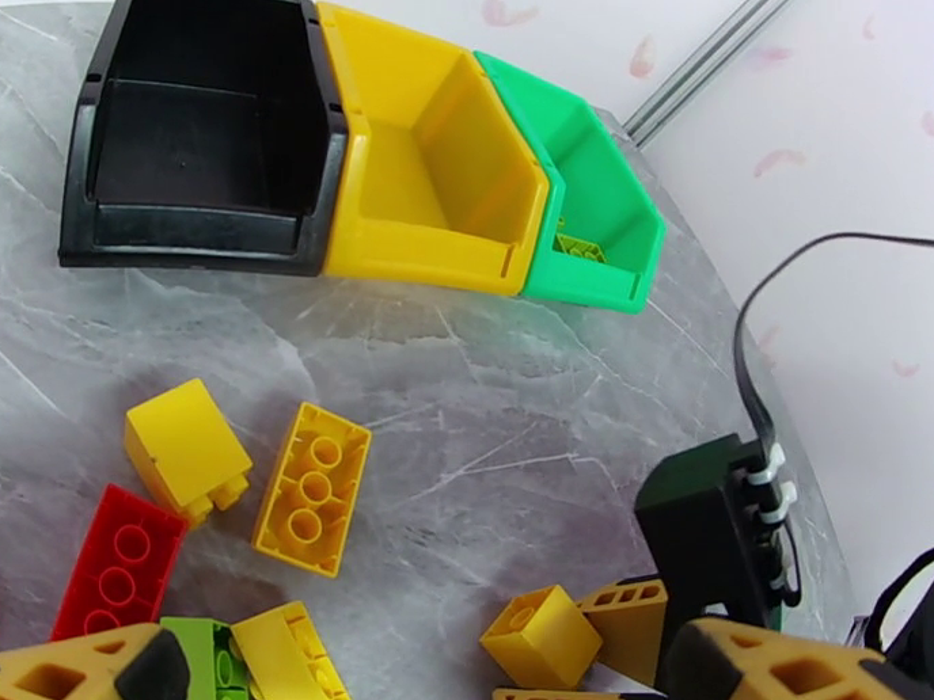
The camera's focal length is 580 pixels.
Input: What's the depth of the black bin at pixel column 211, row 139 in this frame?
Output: From where the picture was taken, the black bin at pixel column 211, row 139 is about 291mm away.
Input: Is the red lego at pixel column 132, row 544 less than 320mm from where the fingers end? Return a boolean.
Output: True
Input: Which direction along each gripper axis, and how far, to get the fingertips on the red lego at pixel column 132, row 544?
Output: Using the gripper's own axes, the move from the fingertips to the red lego at pixel column 132, row 544 is 103mm left, 41mm down and 66mm forward.
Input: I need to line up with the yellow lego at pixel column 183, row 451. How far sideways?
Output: Seen from the wrist camera, the yellow lego at pixel column 183, row 451 is offset from the fingertips by 86mm left.
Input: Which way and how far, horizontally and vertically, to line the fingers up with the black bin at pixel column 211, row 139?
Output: The horizontal and vertical correction to target the black bin at pixel column 211, row 139 is 130mm left and 76mm up.
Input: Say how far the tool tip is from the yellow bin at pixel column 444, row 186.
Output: The straight-line distance between the gripper tips and the yellow bin at pixel column 444, row 186 is 324mm.
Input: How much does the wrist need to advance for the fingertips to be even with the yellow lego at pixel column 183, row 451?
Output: The fingertips would draw level with the yellow lego at pixel column 183, row 451 after a forward move of 92mm.
